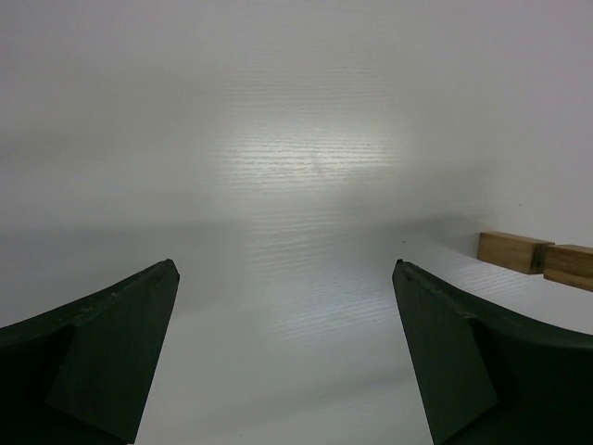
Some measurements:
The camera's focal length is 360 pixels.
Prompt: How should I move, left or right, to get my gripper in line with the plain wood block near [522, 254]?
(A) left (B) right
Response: B

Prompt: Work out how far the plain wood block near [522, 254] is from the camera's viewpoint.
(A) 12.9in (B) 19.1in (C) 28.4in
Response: A

